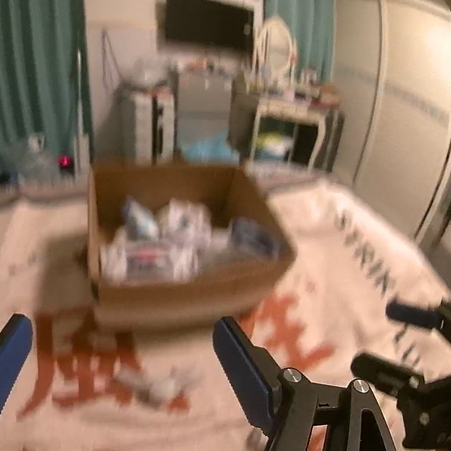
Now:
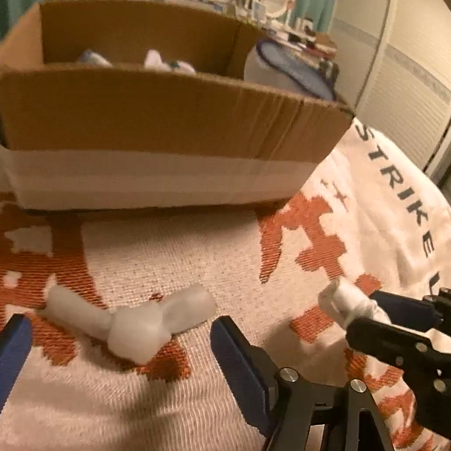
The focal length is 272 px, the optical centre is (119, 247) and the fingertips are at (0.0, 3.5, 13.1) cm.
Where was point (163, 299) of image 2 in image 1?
[177, 373]
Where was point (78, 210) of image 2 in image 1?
[131, 326]
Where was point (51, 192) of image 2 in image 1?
[118, 322]
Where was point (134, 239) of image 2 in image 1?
[163, 341]
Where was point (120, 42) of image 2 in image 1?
[150, 194]
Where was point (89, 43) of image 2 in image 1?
[128, 193]
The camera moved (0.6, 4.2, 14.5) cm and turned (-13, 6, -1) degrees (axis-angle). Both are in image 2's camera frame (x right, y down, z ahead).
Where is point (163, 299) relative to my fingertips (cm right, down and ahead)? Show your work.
Same point in image 1: (177, 373)
Lens distortion: too large to triangulate
Depth by eye ≈ 14.0 cm
Right of the camera = (x − centre x) × depth ÷ focal length = (163 − 119) × 14.0 ÷ 272 = 2.3 cm
Down from the camera = (y − centre y) × depth ÷ focal length = (299 − 247) × 14.0 ÷ 272 = 2.7 cm
From the fingertips = (right, down, depth) − fingertips = (2.3, 2.7, 14.0) − (0.0, 3.5, 13.1) = (2.3, -0.8, 0.9) cm
Would the fingertips close on that exact spot? maybe
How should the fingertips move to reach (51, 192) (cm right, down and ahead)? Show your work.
Same point in image 1: (118, 322)
Lens distortion: small
Corrected for the turn = (118, 322) rotated by (13, -6, 1) degrees = (89, 258)
Disparity in y = 258 − 192 = 66 px
Pixels from centre = 258 − 247 = 11 px
Depth = (focal length × move down − pixels from centre × move ahead) ÷ disparity = (272 × 4.2 − 11 × 14.5) ÷ 66 = (1142.4 − 159.5) ÷ 66 = 982.9 ÷ 66 = 14.9 cm
Right of the camera = (x − centre x) × depth ÷ focal length = (51 − 119) × 14.9 ÷ 272 = -3.7 cm
Down from the camera = (y − centre y) × depth ÷ focal length = (192 − 247) × 14.9 ÷ 272 = -3.0 cm
From the fingertips = (right, down, depth) − fingertips = (-3.7, -3.0, 14.9) − (0.0, 3.5, 13.1) = (-3.7, -6.5, 1.8) cm
Would the fingertips close on that exact spot? no
